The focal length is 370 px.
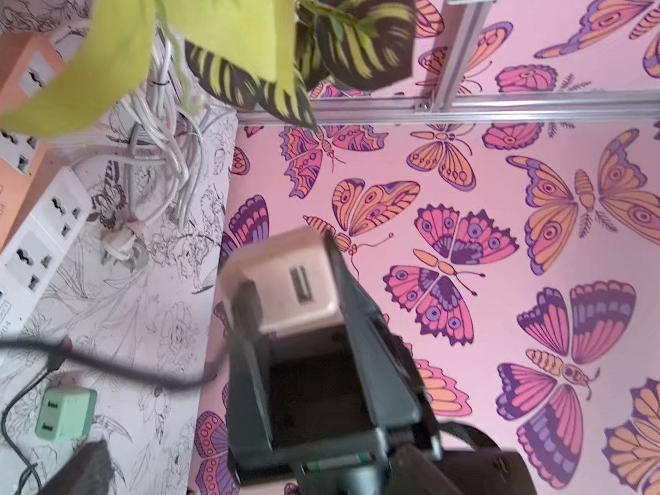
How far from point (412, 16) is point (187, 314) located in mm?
526

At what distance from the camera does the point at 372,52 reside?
7.75 inches

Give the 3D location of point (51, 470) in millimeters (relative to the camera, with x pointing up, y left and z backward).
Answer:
(-200, 263, -307)

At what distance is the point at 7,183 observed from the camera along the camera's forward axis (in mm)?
221

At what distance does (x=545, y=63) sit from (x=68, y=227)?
0.733 meters

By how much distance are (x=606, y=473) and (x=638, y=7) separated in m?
0.611

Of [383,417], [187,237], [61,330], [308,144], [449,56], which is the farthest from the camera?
[308,144]

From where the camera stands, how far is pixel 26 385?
0.899 ft

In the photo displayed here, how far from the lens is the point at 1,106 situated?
213 mm

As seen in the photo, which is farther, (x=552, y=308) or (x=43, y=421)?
(x=552, y=308)

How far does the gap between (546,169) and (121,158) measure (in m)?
0.707

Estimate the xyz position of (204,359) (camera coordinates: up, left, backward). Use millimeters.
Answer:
(-195, 236, -662)

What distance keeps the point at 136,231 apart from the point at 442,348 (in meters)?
0.542

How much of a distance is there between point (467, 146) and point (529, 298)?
0.277 m

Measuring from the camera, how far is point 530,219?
738mm

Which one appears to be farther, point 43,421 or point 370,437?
point 43,421

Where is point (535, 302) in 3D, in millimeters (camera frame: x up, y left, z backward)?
(-87, -329, -707)

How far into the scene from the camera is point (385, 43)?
191 millimetres

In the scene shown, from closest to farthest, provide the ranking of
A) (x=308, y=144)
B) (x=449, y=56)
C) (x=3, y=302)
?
(x=3, y=302) → (x=449, y=56) → (x=308, y=144)

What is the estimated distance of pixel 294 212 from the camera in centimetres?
77.2

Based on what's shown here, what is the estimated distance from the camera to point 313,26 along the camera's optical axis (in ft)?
0.730

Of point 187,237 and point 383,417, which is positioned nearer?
point 383,417

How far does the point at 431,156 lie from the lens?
776 millimetres
